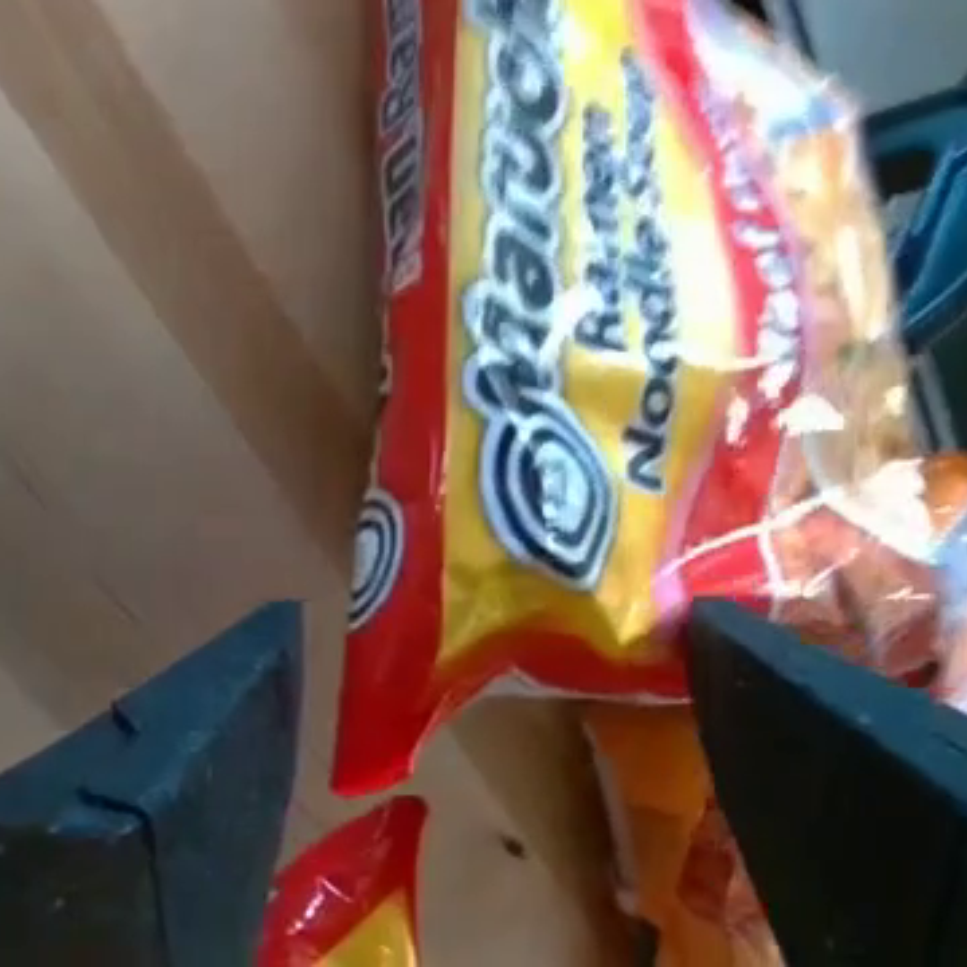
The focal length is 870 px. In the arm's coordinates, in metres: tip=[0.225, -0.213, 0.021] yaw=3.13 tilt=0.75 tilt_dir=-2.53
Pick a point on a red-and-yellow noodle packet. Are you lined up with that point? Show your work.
Red-and-yellow noodle packet: pixel (632, 428)
Going straight down, the gripper lands at: (516, 633)
Error right in the image ≈ 0.012 m
Error up in the image ≈ 0.026 m
Image right, in the arm's axes = (cos(yaw), sin(yaw)) = (cos(3.13), sin(3.13)) = (-1.000, 0.012)
Image up, in the arm's axes = (-sin(yaw), cos(yaw)) = (-0.012, -1.000)
Move = error right * image right + error up * image up = 0.012 * (-1.000, 0.012) + 0.026 * (-0.012, -1.000) = (-0.012, -0.026) m
New position = tip + move = (0.225, -0.213) + (-0.012, -0.026) = (0.213, -0.239) m
Length of the move = sqrt((-0.012)^2 + (-0.026)^2) = 0.029 m
Lined up (within 0.02 m)? 0.029 >= 0.02, so no
